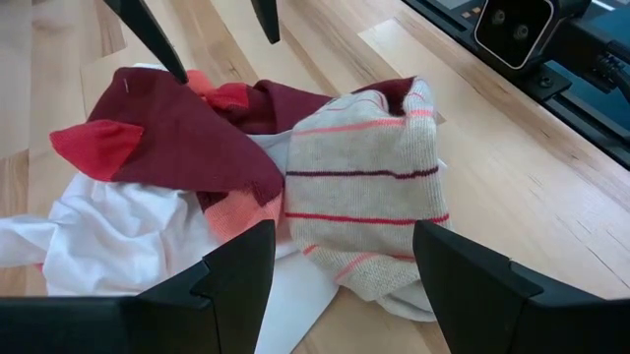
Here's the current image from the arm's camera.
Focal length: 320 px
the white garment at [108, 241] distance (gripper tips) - 9.9 cm
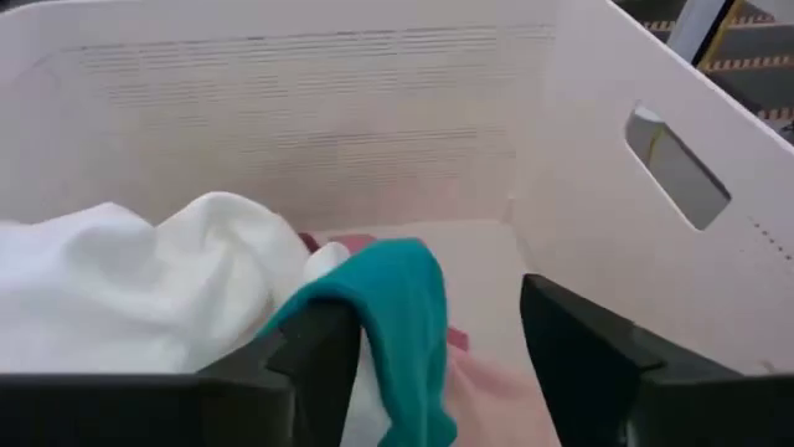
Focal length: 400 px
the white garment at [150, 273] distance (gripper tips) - 13.0 cm
